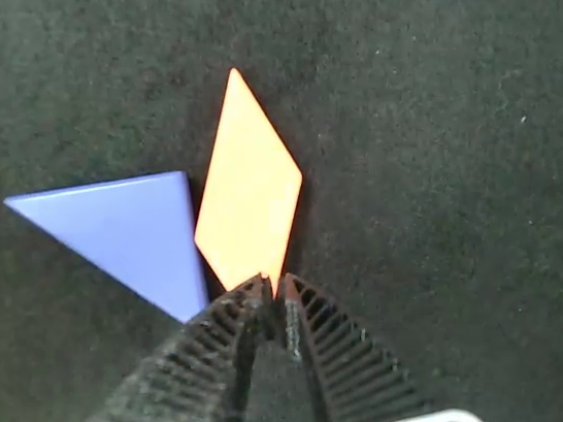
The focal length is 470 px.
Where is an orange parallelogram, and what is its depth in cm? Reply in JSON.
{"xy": [255, 179], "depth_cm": 13.5}
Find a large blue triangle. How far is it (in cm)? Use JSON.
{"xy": [129, 225], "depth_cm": 13.4}
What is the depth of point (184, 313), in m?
0.14
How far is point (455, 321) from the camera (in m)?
0.15
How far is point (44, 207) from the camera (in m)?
0.13
